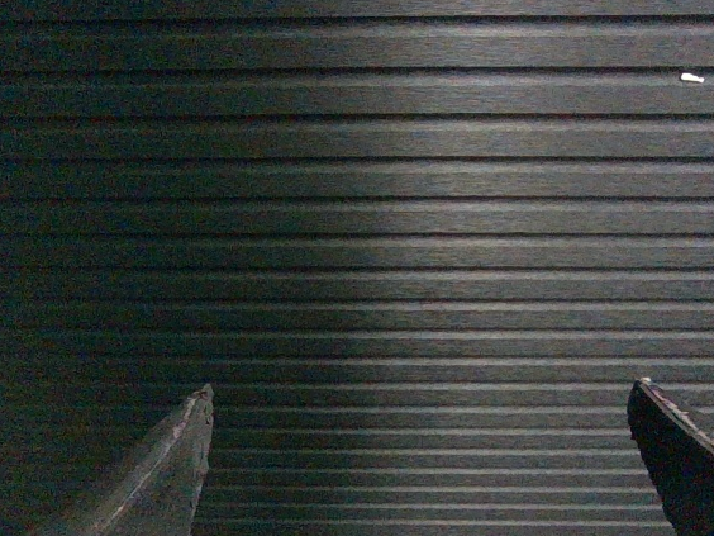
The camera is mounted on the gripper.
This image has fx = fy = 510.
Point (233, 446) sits 14.7 in from the camera.
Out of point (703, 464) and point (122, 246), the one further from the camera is point (122, 246).
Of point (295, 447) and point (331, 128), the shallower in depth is point (331, 128).
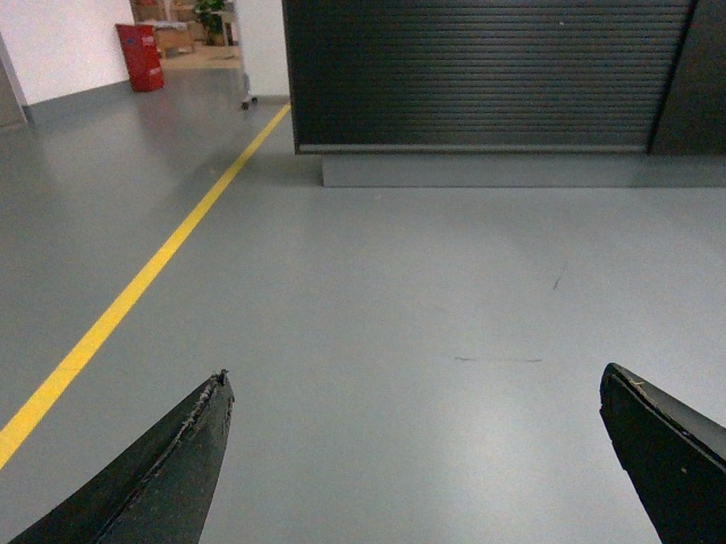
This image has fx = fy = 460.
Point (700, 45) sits 61.2 in from the camera.
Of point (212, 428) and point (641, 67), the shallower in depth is point (212, 428).
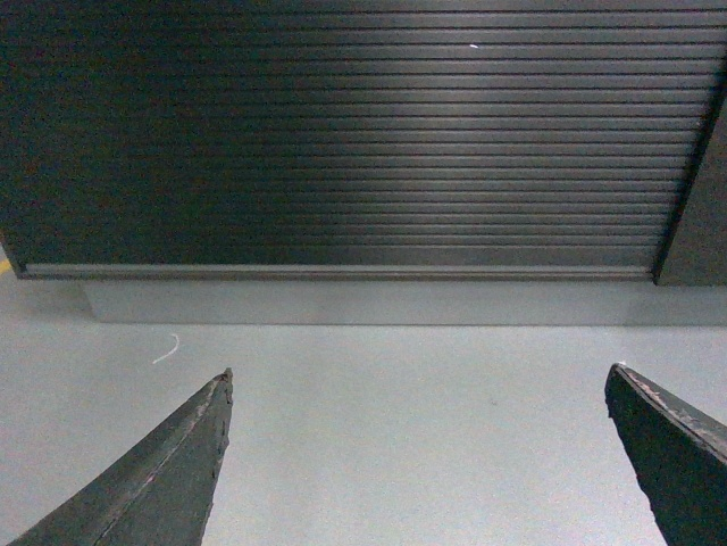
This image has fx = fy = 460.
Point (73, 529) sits 2.5 in from the camera.
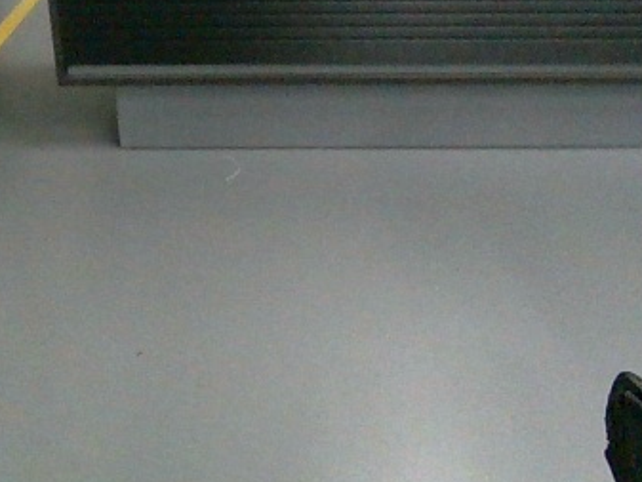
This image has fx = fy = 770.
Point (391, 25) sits 54.4 in from the camera.
